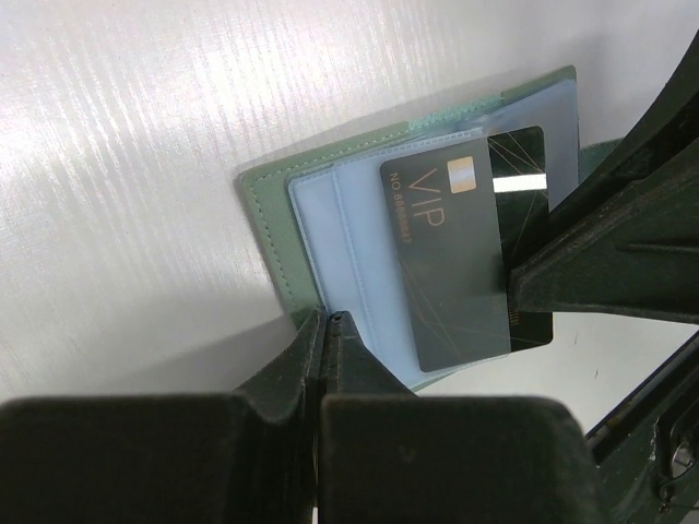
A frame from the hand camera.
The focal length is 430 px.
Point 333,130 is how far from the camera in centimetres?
roughly 14.6 centimeters
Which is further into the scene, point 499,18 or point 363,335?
point 499,18
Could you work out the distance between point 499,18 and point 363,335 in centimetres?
roughly 14.3 centimeters
